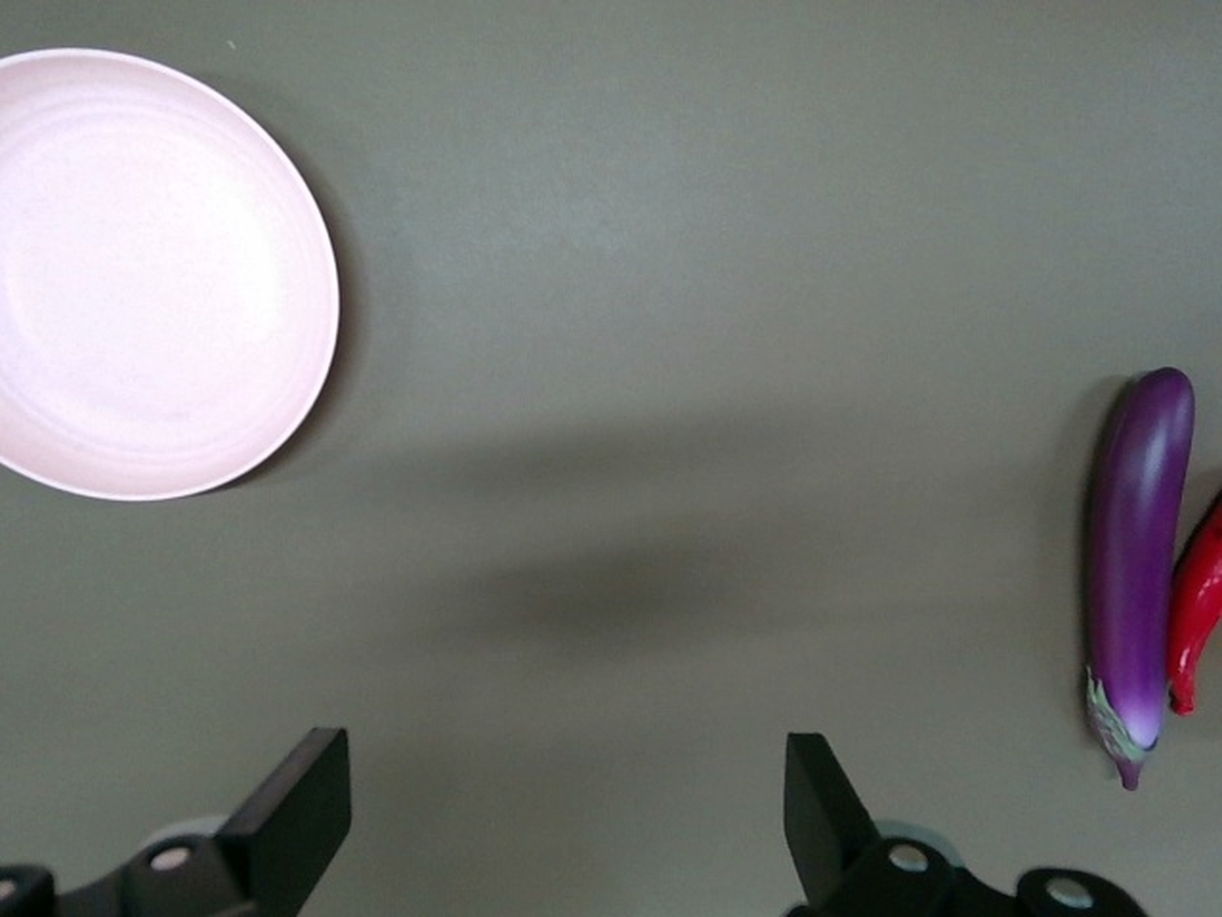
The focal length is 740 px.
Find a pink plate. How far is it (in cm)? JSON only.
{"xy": [172, 291], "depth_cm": 34.9}
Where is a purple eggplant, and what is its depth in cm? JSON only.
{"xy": [1142, 459], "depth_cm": 38.3}
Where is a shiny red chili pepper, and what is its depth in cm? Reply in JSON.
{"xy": [1186, 602], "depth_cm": 42.2}
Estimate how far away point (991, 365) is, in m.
0.40
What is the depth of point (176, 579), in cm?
38.0
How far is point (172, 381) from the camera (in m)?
0.36
